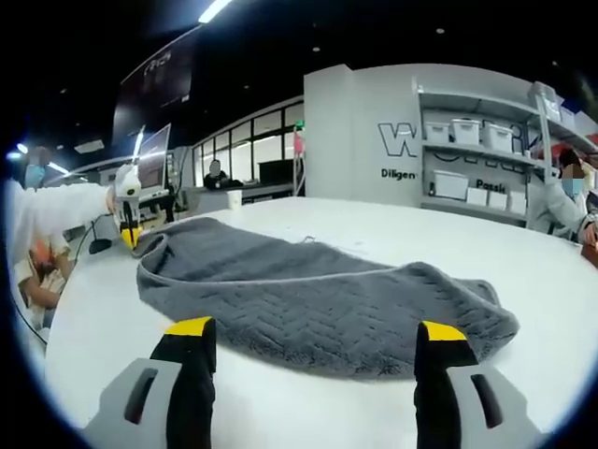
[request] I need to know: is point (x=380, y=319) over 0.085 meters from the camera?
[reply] yep
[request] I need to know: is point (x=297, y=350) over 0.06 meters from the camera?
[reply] yep
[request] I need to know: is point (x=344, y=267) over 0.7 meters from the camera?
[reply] nope
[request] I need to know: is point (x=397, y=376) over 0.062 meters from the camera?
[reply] yep
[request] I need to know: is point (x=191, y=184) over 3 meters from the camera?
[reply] yep
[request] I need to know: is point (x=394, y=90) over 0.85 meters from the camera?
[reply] yep
